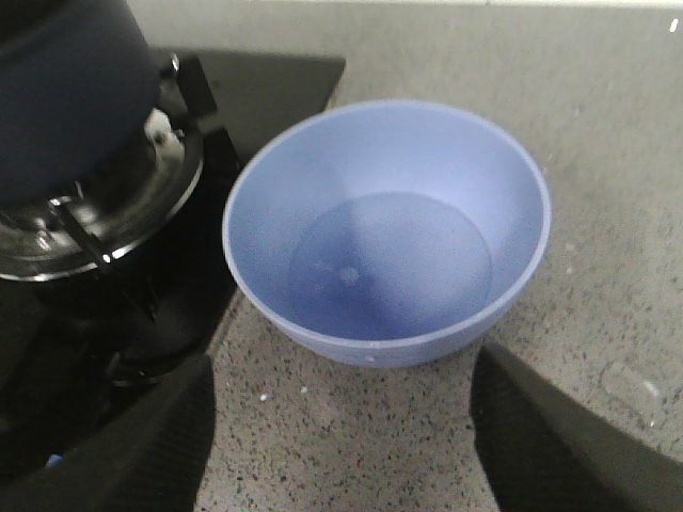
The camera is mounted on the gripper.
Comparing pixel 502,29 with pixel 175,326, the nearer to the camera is pixel 175,326.
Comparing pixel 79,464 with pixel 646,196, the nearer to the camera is pixel 79,464.
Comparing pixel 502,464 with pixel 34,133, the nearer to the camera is pixel 502,464.
